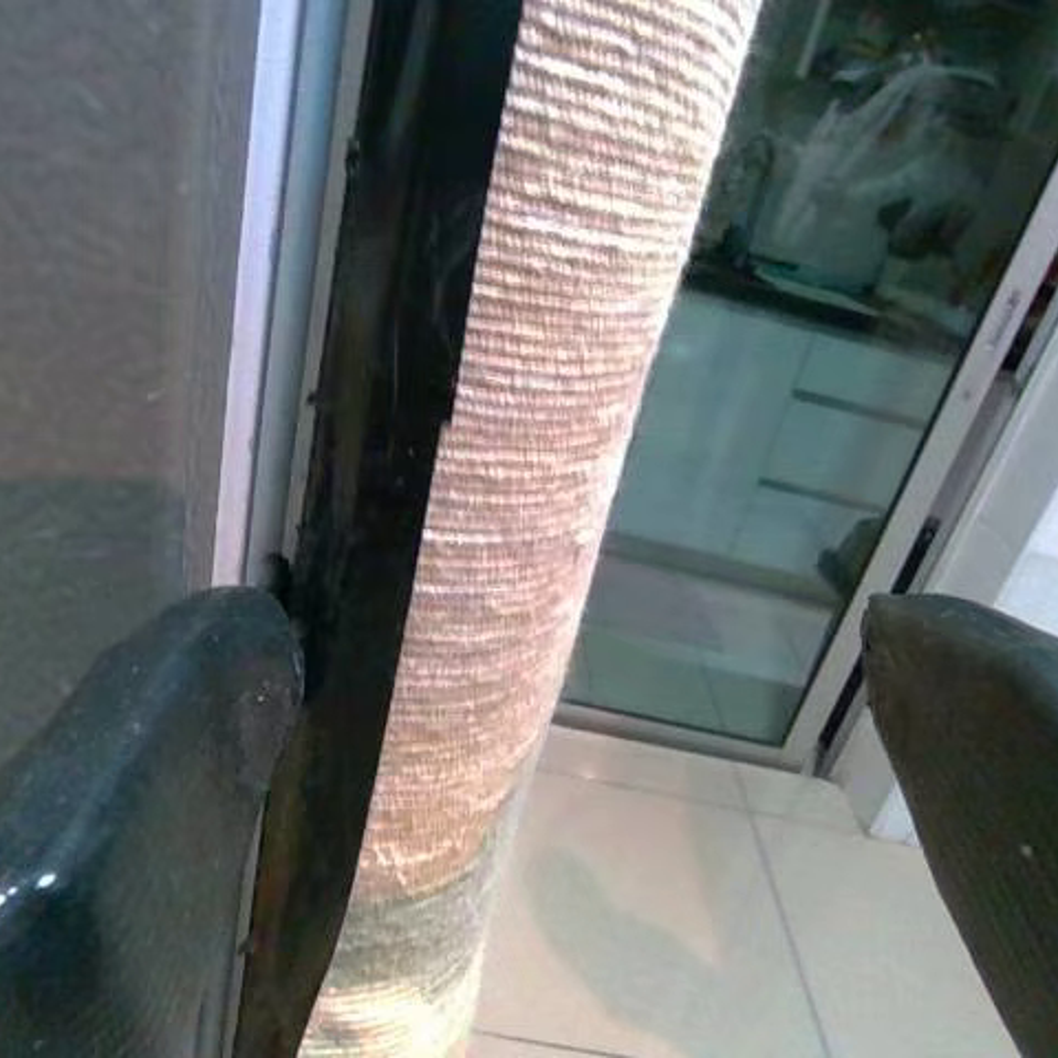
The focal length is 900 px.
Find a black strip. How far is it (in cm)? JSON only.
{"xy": [439, 54], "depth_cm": 7.2}
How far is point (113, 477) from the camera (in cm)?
9.7
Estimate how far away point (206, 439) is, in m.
0.093
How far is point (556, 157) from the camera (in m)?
0.082
